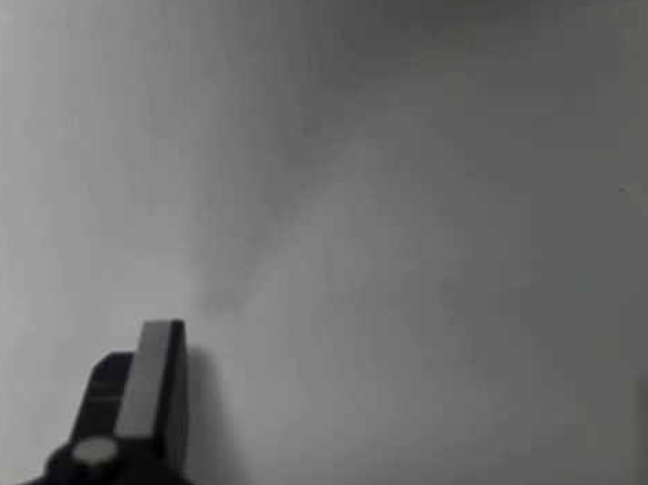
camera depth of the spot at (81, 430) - 12.1cm
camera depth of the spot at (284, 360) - 17.2cm
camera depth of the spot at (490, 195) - 17.9cm
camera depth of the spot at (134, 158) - 16.6cm
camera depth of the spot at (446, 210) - 17.8cm
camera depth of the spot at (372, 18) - 17.4cm
